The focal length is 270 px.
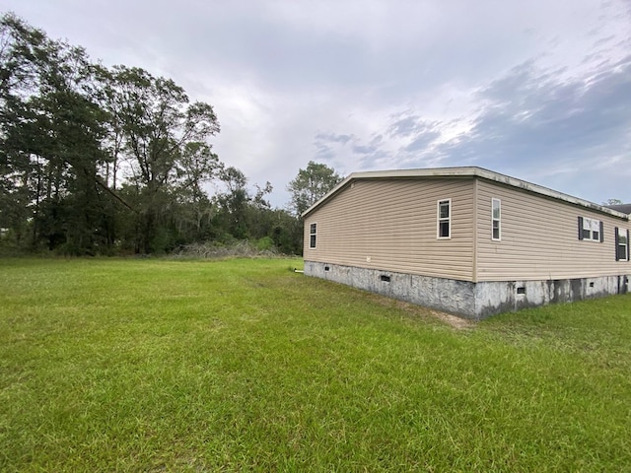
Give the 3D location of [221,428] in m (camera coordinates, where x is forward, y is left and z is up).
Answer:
(2.21, 0.77, -1.57)

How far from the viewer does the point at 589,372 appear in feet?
11.4

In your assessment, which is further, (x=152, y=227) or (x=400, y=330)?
(x=152, y=227)

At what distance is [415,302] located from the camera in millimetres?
7320

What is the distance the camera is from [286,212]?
35.9 m

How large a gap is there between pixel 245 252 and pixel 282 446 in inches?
905

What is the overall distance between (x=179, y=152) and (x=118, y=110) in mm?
5066

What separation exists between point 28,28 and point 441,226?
2393 cm

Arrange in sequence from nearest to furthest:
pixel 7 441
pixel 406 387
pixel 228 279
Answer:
pixel 7 441 < pixel 406 387 < pixel 228 279

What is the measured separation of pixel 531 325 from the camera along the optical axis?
5770 mm

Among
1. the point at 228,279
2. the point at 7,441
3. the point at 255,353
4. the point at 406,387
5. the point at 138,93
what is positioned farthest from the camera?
the point at 138,93

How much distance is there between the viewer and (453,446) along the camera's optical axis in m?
2.06

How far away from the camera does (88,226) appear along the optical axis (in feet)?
68.7

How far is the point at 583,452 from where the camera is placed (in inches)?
82.4

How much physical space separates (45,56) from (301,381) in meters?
24.0

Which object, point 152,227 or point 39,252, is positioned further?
point 152,227

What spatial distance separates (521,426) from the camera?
2.33m

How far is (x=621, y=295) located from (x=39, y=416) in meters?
16.4

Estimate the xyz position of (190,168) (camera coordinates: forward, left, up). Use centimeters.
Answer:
(2567, 1187, 652)

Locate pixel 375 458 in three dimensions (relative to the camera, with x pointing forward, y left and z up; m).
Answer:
(1.95, -0.43, -1.61)

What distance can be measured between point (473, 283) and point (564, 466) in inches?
175

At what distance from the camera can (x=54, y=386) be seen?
2.70 m

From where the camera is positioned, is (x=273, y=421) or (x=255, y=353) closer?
(x=273, y=421)
